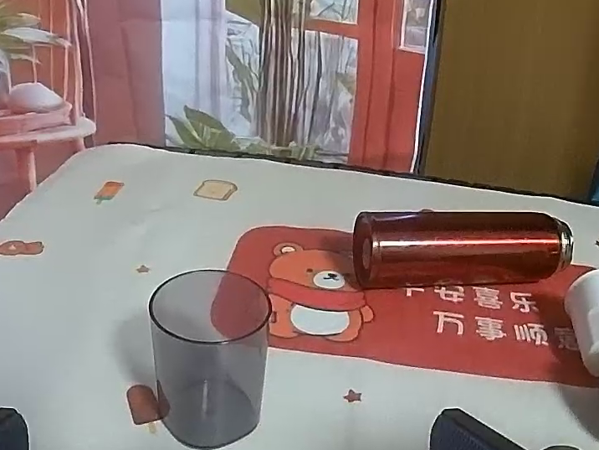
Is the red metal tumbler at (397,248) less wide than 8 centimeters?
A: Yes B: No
A
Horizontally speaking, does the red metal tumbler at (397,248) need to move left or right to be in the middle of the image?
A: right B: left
B
